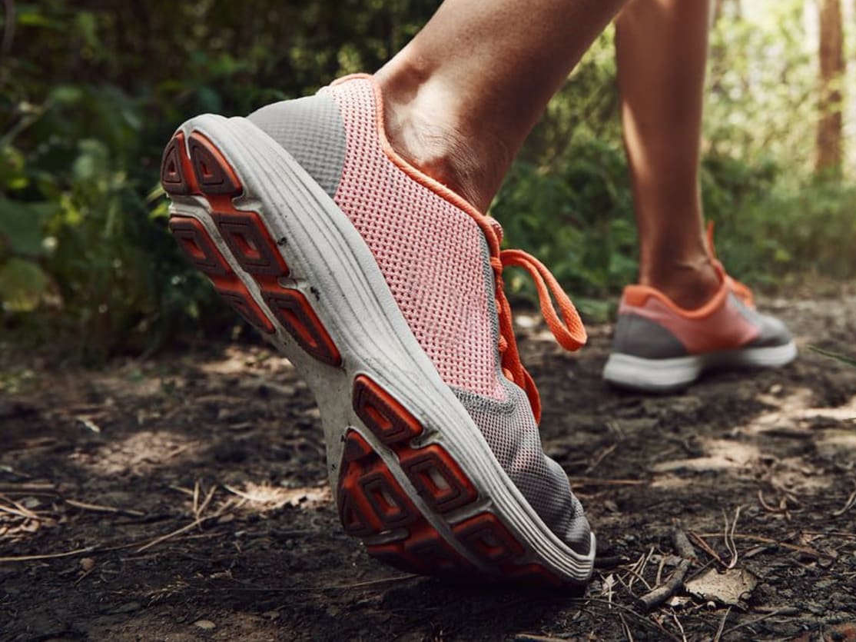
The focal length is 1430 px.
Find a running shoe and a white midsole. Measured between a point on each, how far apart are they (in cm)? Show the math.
Running shoe: pixel (386, 331), depth ≈ 63.8 cm
White midsole: pixel (366, 330), depth ≈ 63.4 cm
Gap in the image plane ≈ 0.9 cm
Depth gap = 63.8 - 63.4 = 0.4 cm
Total distance = sqrt(gap in the image plane^2 + depth gap^2) = sqrt(0.9^2 + 0.4^2) = 1.0 cm
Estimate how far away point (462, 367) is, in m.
0.647
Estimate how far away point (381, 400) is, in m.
0.614
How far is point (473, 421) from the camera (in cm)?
62.7
